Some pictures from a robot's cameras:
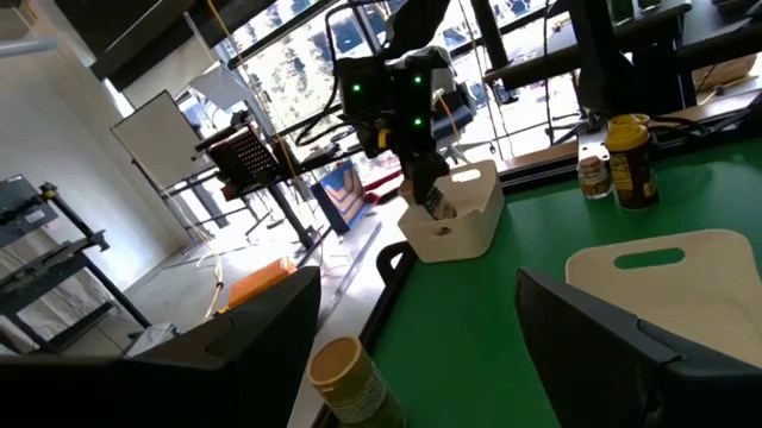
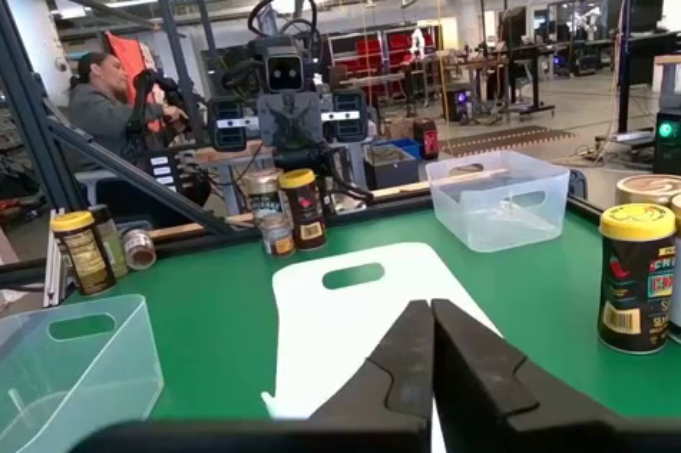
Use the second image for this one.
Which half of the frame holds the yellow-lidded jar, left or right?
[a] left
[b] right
[b] right
